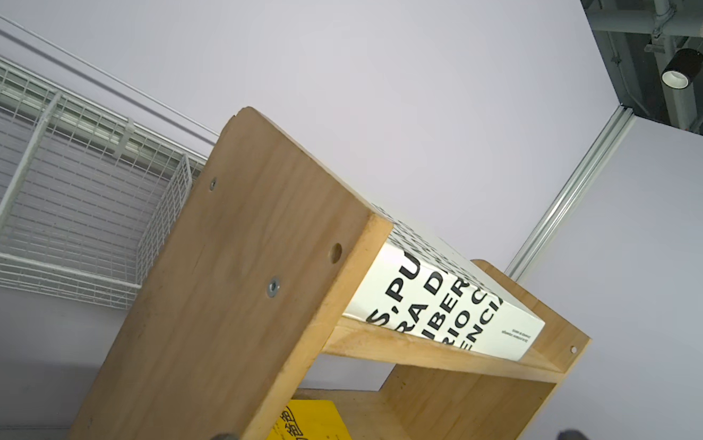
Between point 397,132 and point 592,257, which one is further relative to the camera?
point 592,257

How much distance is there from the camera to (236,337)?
0.187m

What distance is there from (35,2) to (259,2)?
0.635ft

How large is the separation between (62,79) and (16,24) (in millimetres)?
44

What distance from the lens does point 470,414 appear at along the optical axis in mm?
451

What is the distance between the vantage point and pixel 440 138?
0.609 metres

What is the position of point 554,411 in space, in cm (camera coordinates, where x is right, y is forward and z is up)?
(44.3, 70.5, -38.9)

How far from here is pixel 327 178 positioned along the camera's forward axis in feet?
0.569

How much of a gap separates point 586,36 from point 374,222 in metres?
0.767

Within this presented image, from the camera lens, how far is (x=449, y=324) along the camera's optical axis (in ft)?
0.711

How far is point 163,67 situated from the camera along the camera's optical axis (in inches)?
16.53

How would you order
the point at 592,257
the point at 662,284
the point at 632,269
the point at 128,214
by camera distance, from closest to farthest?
1. the point at 128,214
2. the point at 662,284
3. the point at 632,269
4. the point at 592,257

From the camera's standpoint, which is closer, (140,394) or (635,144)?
(140,394)

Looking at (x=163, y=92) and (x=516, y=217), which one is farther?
(x=516, y=217)

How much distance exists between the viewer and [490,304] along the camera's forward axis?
0.755 ft

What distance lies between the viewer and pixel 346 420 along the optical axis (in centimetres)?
46.7

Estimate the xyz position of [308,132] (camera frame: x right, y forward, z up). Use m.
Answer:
(-0.054, 0.513, 0.110)

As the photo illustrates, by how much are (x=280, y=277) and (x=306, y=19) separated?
14.88 inches

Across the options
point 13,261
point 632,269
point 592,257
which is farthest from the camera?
point 592,257

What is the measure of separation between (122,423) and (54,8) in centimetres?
34.1

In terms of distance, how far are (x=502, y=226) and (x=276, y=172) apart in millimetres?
689

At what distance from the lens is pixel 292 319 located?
0.517 ft

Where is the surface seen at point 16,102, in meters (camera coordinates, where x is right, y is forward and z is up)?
(-0.294, 0.363, 0.095)
